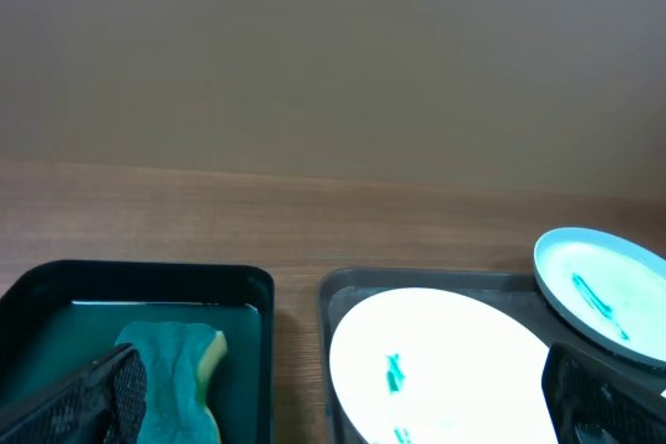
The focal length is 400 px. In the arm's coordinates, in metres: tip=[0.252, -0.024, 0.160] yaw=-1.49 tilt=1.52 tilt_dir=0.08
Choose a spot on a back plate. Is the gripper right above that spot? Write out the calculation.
Back plate: at (630, 312)
Going straight down, the gripper lands: below the picture
Gap right in the picture ≈ 0.316 m
Gap up in the picture ≈ 0.244 m
Picture right, in the arm's axes = (cos(yaw), sin(yaw)) = (cos(-1.49), sin(-1.49)) = (0.081, -0.997)
Picture up, in the arm's axes = (-sin(yaw), cos(yaw)) = (0.997, 0.081)
Move = gap right × picture right + gap up × picture up = 0.316 × (0.081, -0.997) + 0.244 × (0.997, 0.081) = (0.269, -0.295) m
Target = tip + move = (0.252, -0.024) + (0.269, -0.295) = (0.521, -0.319) m
Distance to move = √(0.269² + (-0.295)²) = 0.399 m
Lined up (within 0.02 m)? 0.399 ≥ 0.02, so no
